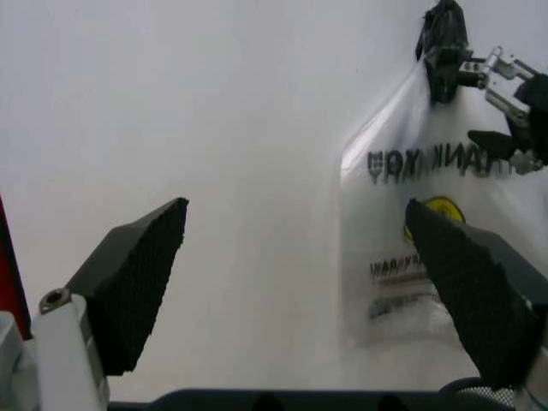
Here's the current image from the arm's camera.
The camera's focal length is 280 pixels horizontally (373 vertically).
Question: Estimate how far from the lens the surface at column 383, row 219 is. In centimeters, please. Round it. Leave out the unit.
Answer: 46

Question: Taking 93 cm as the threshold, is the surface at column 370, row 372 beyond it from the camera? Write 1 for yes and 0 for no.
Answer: 0

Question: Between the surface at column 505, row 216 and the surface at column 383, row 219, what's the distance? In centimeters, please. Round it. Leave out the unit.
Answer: 17

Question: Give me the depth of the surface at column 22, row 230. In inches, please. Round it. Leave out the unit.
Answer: 21

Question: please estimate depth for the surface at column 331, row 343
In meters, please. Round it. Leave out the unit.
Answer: 0.55

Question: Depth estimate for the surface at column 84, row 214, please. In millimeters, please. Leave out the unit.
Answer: 523

